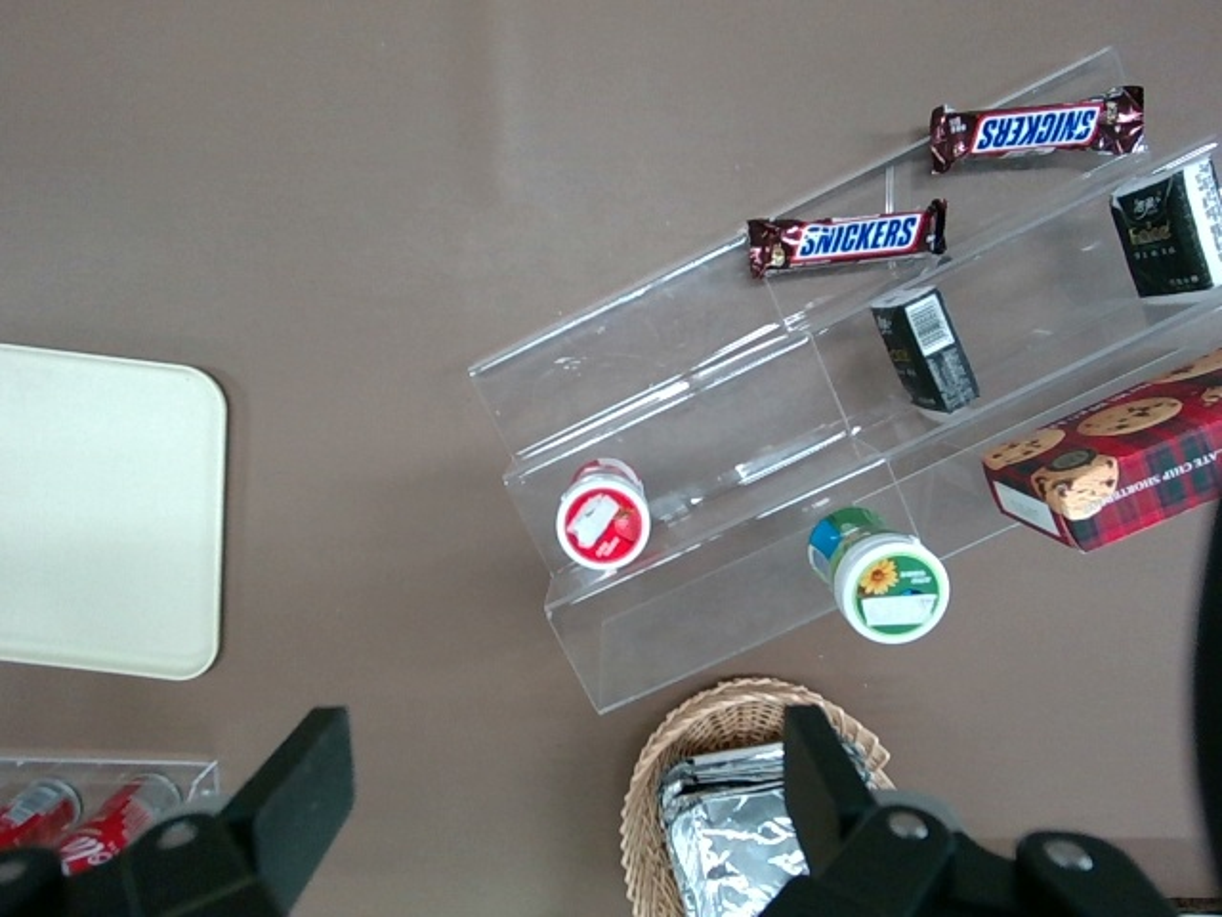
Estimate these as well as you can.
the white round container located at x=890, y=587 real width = 49 millimeters
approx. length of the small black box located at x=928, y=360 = 78 millimeters
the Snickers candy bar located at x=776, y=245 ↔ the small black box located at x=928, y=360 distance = 128 millimeters
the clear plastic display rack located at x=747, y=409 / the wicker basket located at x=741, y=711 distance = 236 millimeters
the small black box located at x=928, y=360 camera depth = 444 millimeters
